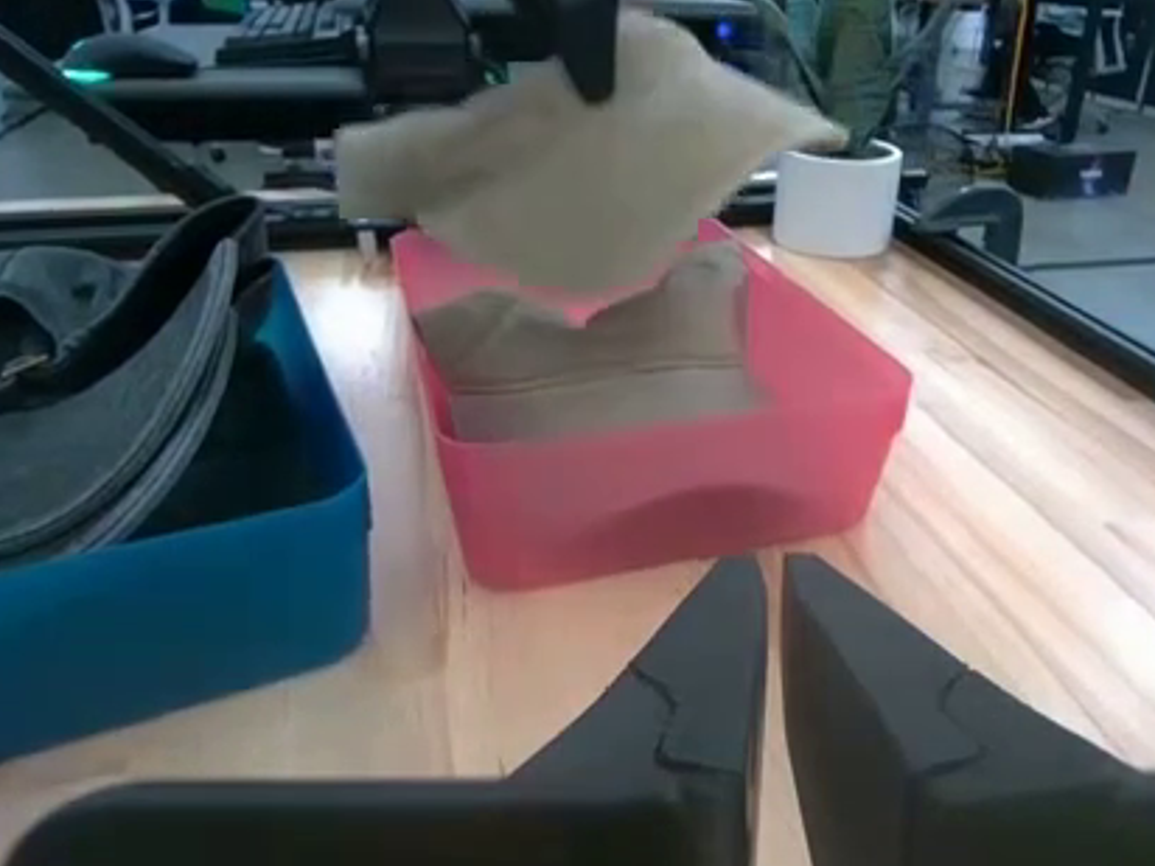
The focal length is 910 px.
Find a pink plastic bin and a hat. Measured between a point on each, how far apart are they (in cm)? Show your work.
Pink plastic bin: pixel (590, 505), depth ~ 34.0 cm
Hat: pixel (564, 189), depth ~ 35.3 cm
Difference across the image ~ 12.3 cm
Depth difference = 35.3 - 34.0 = 1.3 cm
Straight-line distance = sqrt(difference across the image**2 + depth difference**2) = sqrt(12.3**2 + 1.3**2) = 12.4 cm
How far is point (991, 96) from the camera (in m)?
3.77
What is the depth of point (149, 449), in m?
0.29
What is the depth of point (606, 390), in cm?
39.1
